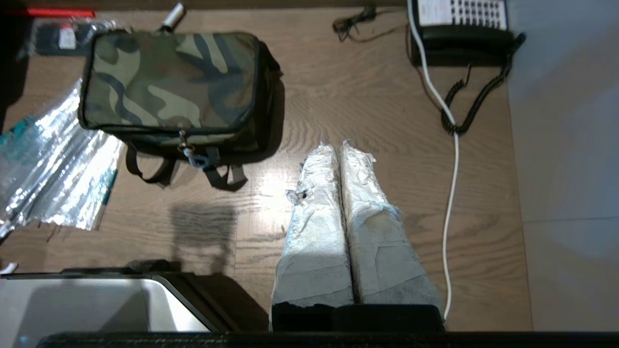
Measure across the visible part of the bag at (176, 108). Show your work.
Real span: about 30.7 cm
Edges: (170, 176), (184, 34)
Span in pixels = sqrt((184 - 170)^2 + (176 - 34)^2) = 143 px
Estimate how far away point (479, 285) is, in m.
0.645
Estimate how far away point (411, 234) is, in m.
0.666
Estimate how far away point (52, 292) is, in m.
0.416
